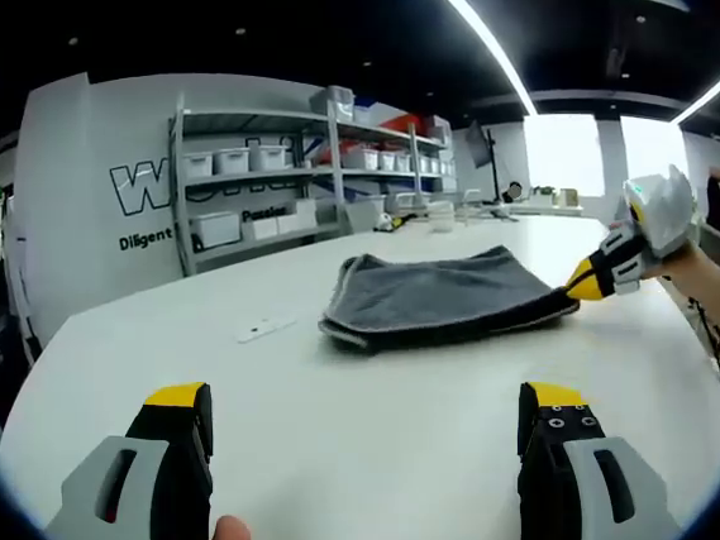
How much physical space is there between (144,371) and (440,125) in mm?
5478

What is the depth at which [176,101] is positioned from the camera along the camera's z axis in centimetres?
175.2

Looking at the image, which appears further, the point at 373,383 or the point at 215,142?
the point at 215,142

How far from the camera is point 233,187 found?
2381 millimetres

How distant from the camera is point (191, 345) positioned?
1.033 ft

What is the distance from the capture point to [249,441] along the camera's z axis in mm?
160

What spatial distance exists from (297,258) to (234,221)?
5.109 ft

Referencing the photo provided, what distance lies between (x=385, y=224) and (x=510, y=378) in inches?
43.94

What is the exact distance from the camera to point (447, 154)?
15.729 feet

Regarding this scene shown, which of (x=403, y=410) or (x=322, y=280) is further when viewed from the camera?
(x=322, y=280)

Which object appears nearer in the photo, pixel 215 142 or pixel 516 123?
pixel 215 142

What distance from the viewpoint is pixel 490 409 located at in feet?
0.56

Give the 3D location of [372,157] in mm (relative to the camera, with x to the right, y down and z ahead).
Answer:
(147, -1333, 2991)

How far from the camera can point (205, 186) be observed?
212.5 cm

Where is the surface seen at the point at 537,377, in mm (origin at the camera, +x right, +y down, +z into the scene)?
(158, 96, 188)

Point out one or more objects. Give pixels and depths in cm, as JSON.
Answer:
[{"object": "white table", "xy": [358, 385], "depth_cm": 22.7}, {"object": "grey folded towel", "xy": [440, 299], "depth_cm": 36.0}, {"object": "small white strip", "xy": [263, 329], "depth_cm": 35.6}]

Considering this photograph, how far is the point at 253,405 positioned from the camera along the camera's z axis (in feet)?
0.67

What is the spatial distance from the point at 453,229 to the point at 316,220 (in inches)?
74.38
